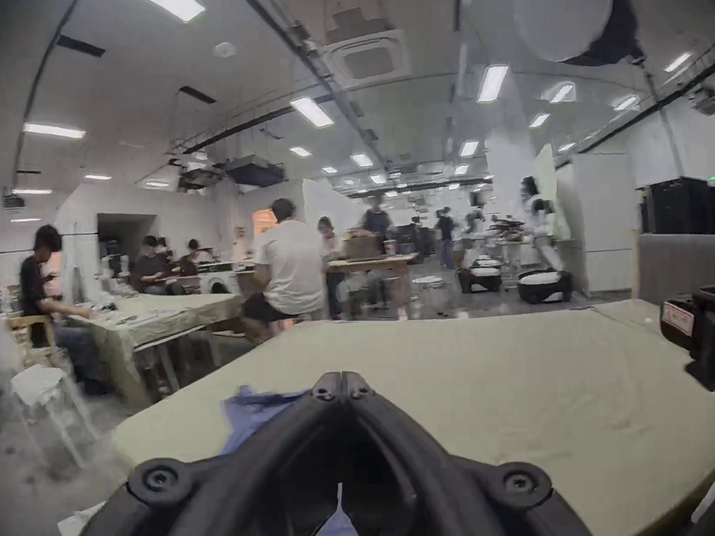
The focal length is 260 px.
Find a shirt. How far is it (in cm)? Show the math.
Location: (290, 247)
Edge pixels: (287, 220), (289, 314)
Size in the image = √((289 - 287)² + (314 - 220)²) = 94 px
Real size ≈ 64.4 cm
Distance = focal length · real size / size in the image = 260 · 64.4 / 94 = 178.1 cm
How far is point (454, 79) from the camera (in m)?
5.040
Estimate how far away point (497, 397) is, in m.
0.521
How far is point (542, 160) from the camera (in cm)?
301.0
